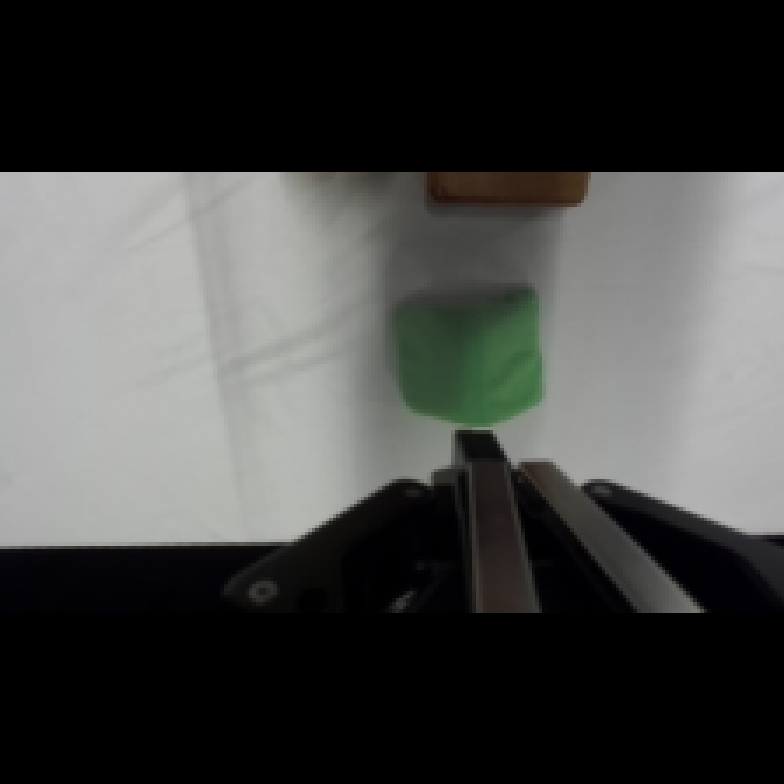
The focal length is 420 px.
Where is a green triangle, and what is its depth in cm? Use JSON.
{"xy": [467, 355], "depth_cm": 26.7}
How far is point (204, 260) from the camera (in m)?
0.28
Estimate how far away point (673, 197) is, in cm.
26.7
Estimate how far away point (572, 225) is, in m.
0.27
